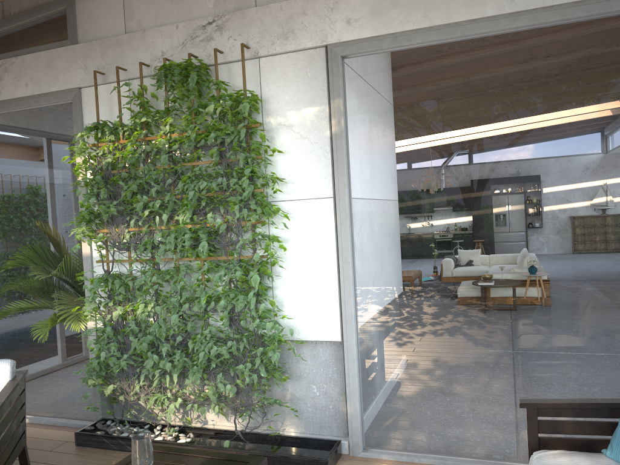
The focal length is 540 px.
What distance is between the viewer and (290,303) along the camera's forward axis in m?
3.61

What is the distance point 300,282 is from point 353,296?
14.8 inches

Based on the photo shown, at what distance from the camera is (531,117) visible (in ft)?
10.1

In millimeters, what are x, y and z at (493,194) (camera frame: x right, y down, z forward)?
(1077, -222, 3156)

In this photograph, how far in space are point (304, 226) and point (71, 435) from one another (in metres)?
2.47

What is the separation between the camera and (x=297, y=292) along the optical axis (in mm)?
3586

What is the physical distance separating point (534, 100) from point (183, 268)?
2452mm

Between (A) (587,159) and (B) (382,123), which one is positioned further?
(B) (382,123)

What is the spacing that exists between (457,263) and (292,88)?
5.07 feet

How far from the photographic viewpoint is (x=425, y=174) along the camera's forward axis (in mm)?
3283

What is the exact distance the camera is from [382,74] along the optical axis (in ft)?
11.0

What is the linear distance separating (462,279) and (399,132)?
98 centimetres

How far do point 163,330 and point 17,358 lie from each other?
1663 millimetres

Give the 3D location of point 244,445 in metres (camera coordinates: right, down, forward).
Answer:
(-0.44, 1.43, 3.60)

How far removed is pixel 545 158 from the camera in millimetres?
3049

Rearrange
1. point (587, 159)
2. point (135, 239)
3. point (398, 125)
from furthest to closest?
point (135, 239), point (398, 125), point (587, 159)

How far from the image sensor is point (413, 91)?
3.29m

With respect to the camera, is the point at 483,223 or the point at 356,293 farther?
the point at 356,293

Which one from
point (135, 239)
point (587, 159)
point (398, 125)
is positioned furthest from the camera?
point (135, 239)

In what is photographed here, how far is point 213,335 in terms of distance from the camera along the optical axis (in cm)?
366

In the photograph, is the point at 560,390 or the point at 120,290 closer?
the point at 560,390

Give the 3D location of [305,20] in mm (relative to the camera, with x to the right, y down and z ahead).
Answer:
(-29, -1356, 3441)

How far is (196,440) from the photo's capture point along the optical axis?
3720mm
